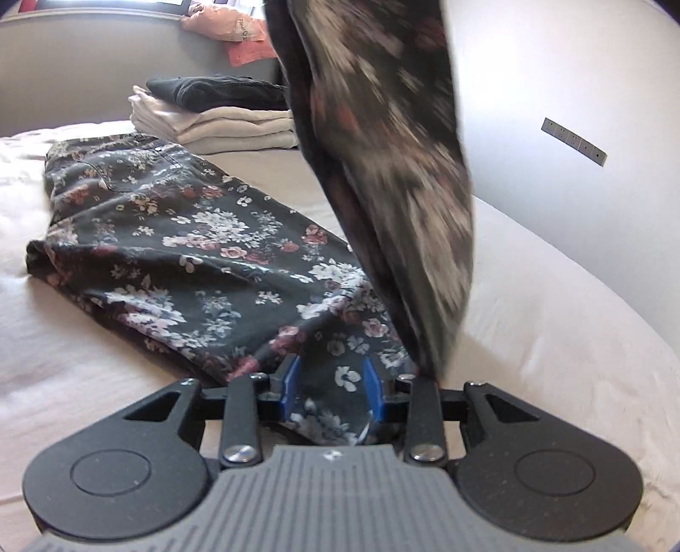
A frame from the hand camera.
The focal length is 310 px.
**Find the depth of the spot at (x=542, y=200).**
about 1.547m

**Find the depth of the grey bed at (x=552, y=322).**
about 0.372m

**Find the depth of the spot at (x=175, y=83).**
about 0.431m

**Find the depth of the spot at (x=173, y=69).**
about 1.157m

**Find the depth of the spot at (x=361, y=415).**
about 0.153m

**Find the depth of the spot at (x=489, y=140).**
about 1.644m

